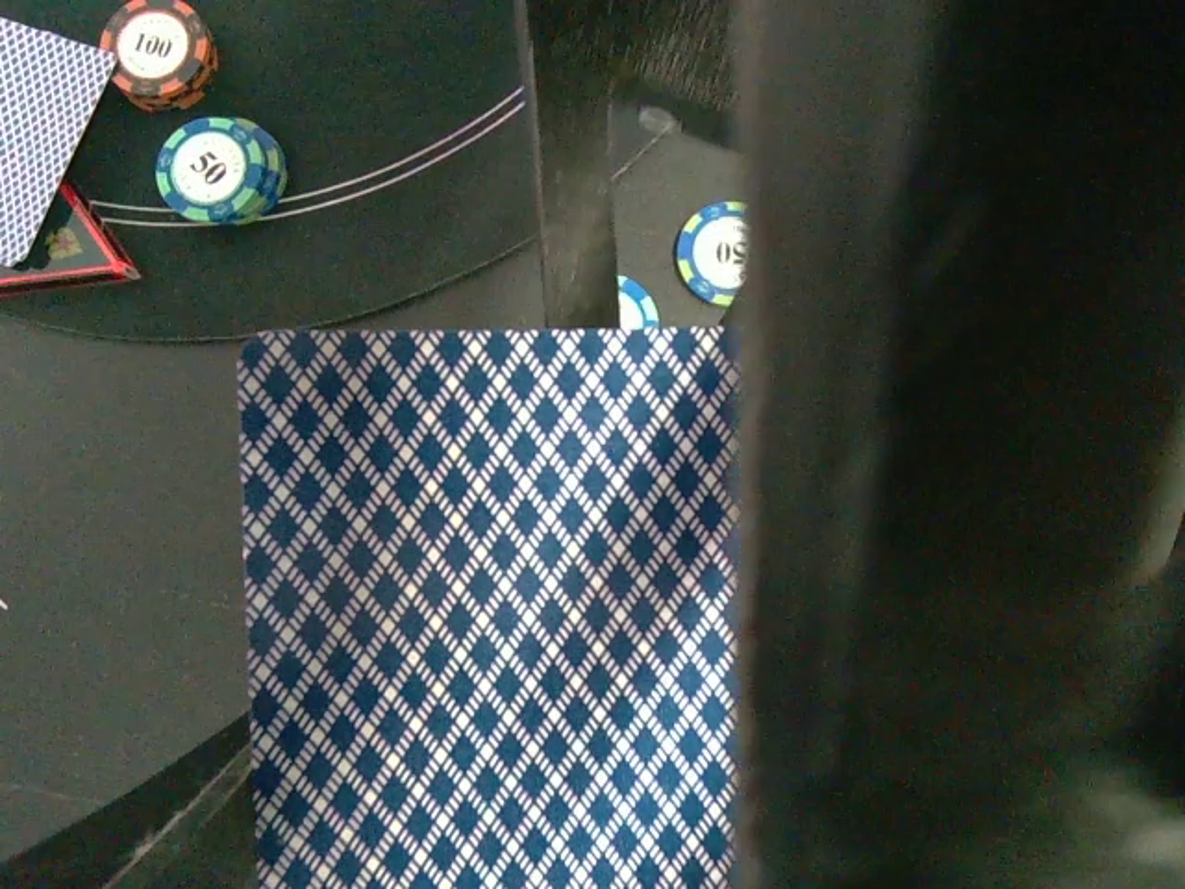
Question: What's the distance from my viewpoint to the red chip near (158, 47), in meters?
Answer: 0.267 meters

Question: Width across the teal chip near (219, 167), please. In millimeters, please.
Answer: 47 millimeters

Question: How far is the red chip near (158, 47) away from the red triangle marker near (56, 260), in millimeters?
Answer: 88 millimeters

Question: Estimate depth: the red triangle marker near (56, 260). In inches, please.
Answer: 10.5 inches

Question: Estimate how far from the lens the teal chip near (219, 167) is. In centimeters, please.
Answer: 26.5 centimeters

